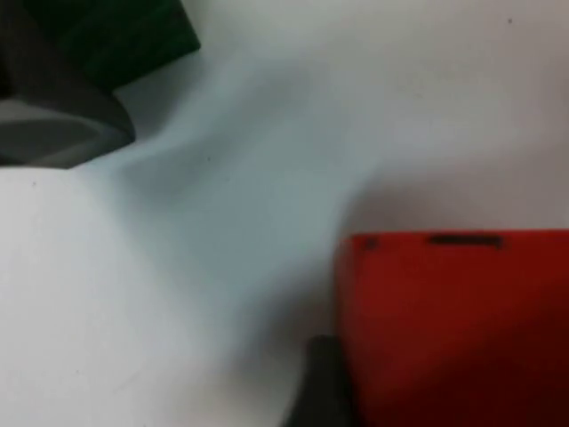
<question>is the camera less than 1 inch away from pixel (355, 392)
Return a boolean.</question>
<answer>False</answer>
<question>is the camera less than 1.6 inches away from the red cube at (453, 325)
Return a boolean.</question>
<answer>False</answer>
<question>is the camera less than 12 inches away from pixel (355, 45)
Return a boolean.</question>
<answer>True</answer>
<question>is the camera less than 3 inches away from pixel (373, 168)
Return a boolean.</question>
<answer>False</answer>
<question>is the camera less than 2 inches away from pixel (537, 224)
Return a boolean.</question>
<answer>False</answer>
